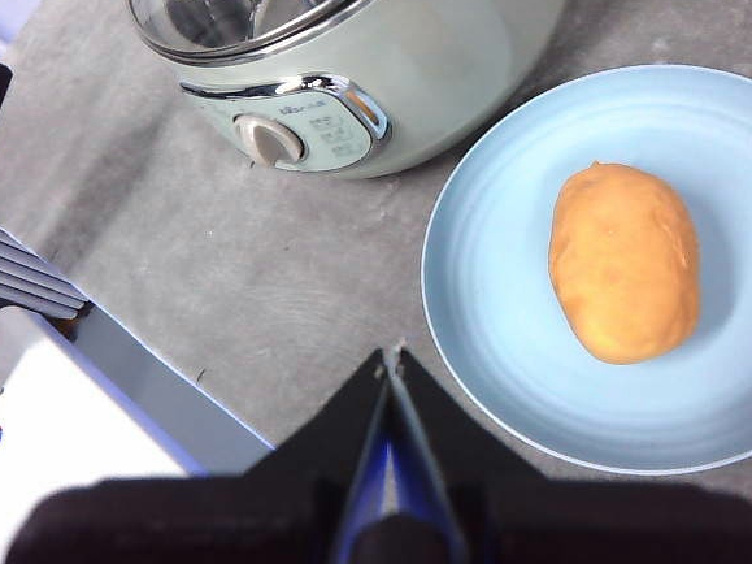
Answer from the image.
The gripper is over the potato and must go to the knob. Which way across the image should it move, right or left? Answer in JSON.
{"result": "left"}

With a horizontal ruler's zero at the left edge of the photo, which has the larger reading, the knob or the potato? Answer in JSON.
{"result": "the potato"}

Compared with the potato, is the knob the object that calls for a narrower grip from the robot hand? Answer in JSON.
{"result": "yes"}

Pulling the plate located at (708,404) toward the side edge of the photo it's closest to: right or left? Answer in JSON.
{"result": "right"}

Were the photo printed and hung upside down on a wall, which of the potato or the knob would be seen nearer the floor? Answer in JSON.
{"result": "the knob"}

